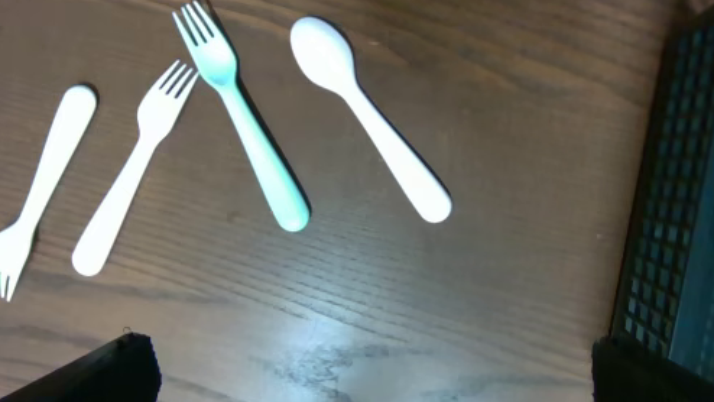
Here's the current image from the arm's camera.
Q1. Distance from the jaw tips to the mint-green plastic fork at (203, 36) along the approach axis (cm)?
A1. 25.0 centimeters

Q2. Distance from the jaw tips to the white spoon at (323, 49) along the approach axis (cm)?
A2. 24.4 centimeters

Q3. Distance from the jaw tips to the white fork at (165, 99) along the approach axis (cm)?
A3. 23.6 centimeters

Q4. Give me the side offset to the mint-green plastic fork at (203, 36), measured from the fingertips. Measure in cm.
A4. left: 10.9 centimeters

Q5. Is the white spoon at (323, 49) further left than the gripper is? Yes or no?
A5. yes

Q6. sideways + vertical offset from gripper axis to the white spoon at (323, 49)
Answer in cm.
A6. left: 3.0 centimeters, up: 2.2 centimeters

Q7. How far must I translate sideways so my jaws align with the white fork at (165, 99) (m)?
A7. left: 0.135 meters

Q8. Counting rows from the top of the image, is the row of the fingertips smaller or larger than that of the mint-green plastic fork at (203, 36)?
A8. larger

